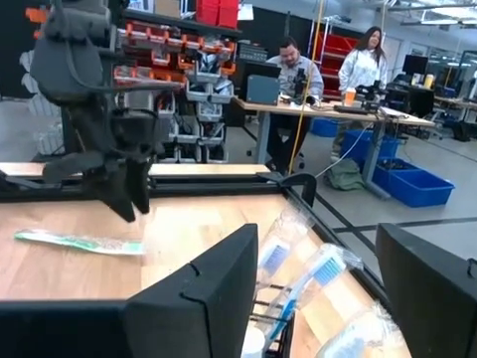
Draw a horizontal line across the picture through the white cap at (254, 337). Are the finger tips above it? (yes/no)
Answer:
Yes.
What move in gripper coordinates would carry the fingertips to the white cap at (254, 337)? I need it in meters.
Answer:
0.034 meters to the left, then 0.141 meters down, then 0.089 meters forward.
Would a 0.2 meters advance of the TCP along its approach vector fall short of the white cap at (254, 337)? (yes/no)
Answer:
No.
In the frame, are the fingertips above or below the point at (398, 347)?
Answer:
Above.
